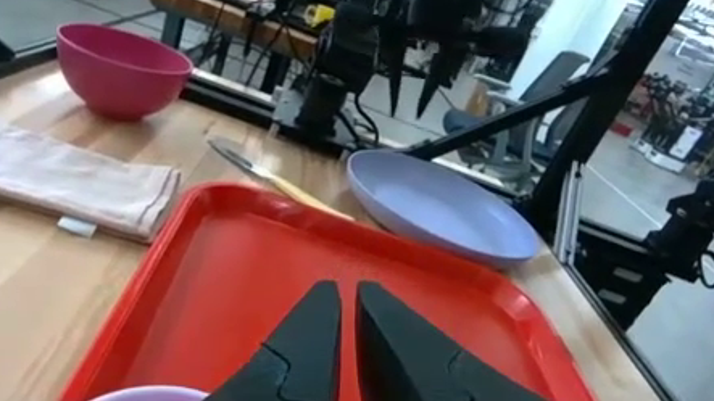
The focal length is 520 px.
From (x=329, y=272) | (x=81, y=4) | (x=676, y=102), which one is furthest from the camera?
(x=676, y=102)

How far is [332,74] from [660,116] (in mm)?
4973

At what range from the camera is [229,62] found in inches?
110.28

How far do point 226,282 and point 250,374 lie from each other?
1.116 feet

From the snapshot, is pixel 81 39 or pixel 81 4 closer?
pixel 81 39

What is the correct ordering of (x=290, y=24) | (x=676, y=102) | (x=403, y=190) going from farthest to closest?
(x=676, y=102), (x=290, y=24), (x=403, y=190)

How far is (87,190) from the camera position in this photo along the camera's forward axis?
412 millimetres

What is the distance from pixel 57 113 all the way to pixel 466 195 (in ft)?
1.710

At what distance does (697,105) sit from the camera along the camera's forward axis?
4.742 meters

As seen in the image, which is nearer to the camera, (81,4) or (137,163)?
(137,163)

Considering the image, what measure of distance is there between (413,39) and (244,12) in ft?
4.508

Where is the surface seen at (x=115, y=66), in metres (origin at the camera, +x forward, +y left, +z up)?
(0.515, 0.248, 0.137)

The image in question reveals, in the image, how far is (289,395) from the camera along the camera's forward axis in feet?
0.198

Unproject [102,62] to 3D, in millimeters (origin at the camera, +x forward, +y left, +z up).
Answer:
(510, 259, 141)

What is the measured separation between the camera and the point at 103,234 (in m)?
0.382

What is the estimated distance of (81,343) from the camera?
28.5cm

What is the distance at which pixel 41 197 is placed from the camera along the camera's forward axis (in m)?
0.369

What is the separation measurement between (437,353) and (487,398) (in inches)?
0.49

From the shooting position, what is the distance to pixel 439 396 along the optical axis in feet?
0.203

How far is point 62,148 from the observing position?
456mm

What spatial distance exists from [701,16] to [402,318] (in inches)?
226.42

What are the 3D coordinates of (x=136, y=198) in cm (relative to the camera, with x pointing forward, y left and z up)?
(42.7, 18.8, 0.1)
